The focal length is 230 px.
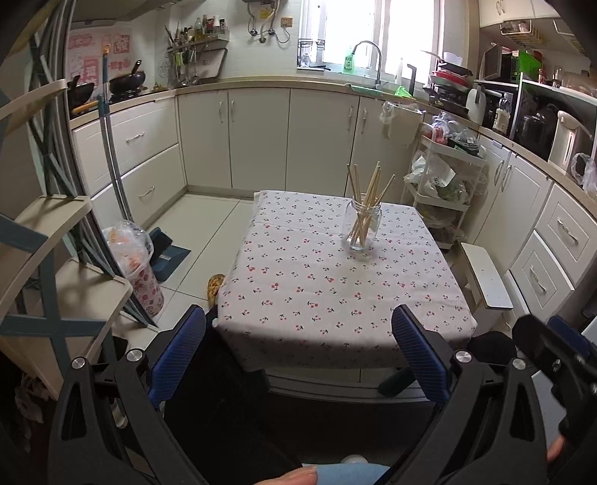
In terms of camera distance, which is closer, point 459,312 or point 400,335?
point 400,335

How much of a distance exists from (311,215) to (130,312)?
539 mm

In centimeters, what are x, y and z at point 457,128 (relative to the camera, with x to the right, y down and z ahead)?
(79.5, -57.0, 85.0)

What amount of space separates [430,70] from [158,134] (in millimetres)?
2003

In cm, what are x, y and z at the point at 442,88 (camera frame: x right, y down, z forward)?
(94.3, -100.6, 104.6)

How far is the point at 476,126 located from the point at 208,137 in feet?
5.405

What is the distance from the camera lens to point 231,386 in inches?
11.60

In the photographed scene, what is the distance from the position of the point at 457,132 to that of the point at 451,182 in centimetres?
26.9

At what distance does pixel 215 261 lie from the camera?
3.550 ft

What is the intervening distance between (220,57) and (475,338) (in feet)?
6.986

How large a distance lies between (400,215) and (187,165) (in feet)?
4.649

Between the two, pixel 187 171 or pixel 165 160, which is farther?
pixel 187 171

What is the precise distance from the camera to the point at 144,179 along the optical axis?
107.5cm

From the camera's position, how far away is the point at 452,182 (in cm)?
96.9

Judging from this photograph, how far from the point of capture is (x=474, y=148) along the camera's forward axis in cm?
83.8

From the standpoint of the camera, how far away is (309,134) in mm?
1206

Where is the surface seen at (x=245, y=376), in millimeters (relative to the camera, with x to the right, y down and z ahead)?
(-95, 240, 357)

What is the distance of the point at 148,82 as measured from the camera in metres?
1.282

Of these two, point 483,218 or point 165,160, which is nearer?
point 483,218

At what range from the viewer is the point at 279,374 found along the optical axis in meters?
0.680

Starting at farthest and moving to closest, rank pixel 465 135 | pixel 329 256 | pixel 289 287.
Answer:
pixel 465 135 → pixel 329 256 → pixel 289 287

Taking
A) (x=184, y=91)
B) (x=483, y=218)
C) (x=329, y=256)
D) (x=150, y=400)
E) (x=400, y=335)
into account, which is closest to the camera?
(x=150, y=400)

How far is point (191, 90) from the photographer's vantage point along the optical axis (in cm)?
109.1
